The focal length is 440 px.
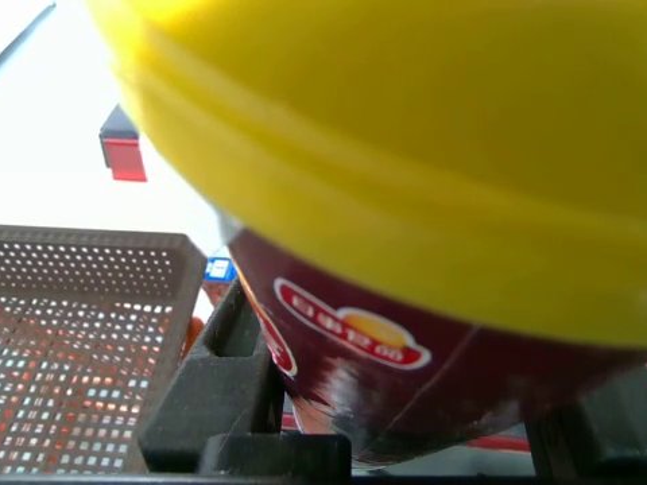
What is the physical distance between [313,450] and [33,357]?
0.46 meters

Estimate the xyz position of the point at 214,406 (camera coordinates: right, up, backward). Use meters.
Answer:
(-0.017, -0.027, -0.073)

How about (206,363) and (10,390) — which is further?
(10,390)

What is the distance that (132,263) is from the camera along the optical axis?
405 millimetres

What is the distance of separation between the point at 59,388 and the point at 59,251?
4.99 inches

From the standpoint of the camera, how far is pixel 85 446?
1.274 ft

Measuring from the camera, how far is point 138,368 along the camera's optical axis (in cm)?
41.9

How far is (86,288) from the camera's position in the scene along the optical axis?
0.43 m

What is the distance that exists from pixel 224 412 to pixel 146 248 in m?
0.35

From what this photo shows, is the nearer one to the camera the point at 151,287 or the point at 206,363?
the point at 206,363

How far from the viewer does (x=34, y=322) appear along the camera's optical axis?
446 millimetres

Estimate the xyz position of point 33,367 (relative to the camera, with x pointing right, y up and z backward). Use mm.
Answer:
(-271, -117, -429)

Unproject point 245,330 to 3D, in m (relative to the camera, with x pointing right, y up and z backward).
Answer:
(-0.015, -0.018, -0.089)

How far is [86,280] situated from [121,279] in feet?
0.12

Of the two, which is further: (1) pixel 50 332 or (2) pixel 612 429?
(1) pixel 50 332

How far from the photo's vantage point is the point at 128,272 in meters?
0.41

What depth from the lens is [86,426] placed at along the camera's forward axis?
0.40 metres

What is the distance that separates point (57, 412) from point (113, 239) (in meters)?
0.16

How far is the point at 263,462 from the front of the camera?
0.205 ft

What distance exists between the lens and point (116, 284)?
42.8 cm
